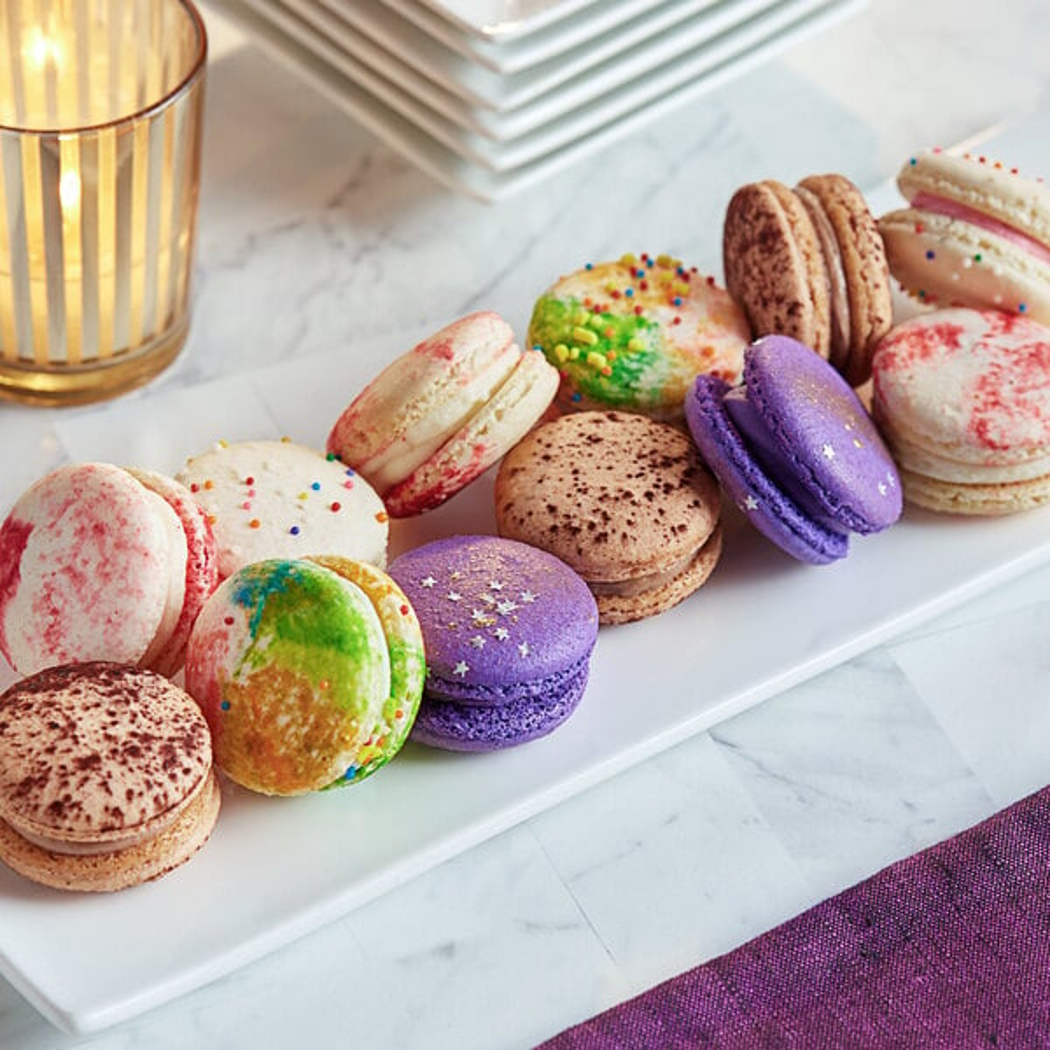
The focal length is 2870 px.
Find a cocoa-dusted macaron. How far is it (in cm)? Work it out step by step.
Pixel: (615, 508)
Edges: (517, 447), (711, 569)
Span in pixels = √((711 − 517)² + (569 − 447)²) = 229 px
True span ≈ 4.6 cm
Depth = focal length × true span ÷ span in pixels = 2870 × 4.6 ÷ 229 = 57.7 cm
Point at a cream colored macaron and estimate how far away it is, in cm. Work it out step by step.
Pixel: (443, 413)
Edges: (361, 473), (541, 354)
Span in pixels = √((541 − 361)² + (473 − 354)²) = 216 px
True span ≈ 4.3 cm
Depth = focal length × true span ÷ span in pixels = 2870 × 4.3 ÷ 216 = 57.1 cm
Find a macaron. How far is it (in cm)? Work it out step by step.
Pixel: (305, 672)
Edges: (245, 786), (363, 564)
Span in pixels = √((363 − 245)² + (786 − 564)²) = 251 px
True span ≈ 4.6 cm
Depth = focal length × true span ÷ span in pixels = 2870 × 4.6 ÷ 251 = 52.6 cm
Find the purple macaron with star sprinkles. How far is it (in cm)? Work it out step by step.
Pixel: (797, 450)
Edges: (713, 377), (863, 534)
Span in pixels = √((863 − 713)² + (534 − 377)²) = 217 px
True span ≈ 4.4 cm
Depth = focal length × true span ÷ span in pixels = 2870 × 4.4 ÷ 217 = 58.2 cm
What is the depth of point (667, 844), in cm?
55.5
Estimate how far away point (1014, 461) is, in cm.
59.2
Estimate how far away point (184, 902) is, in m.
0.519
